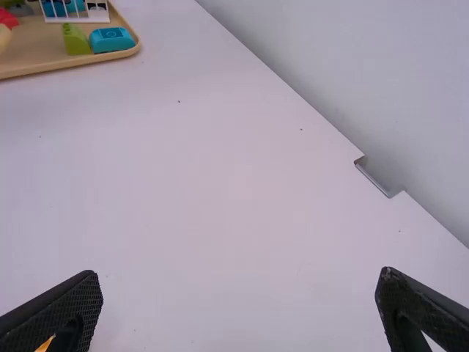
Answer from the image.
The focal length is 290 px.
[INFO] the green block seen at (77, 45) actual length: 4 centimeters
